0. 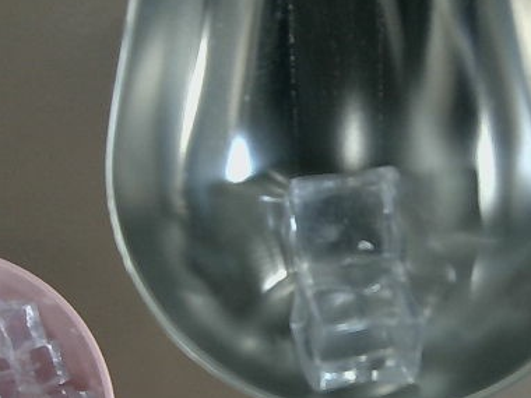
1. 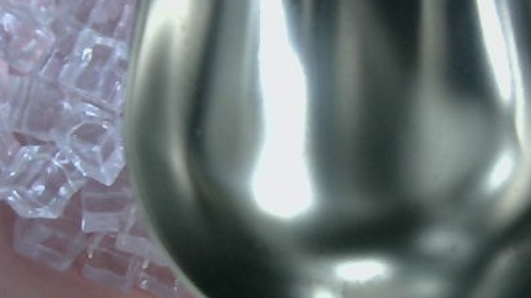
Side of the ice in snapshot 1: left.
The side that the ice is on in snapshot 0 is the right.
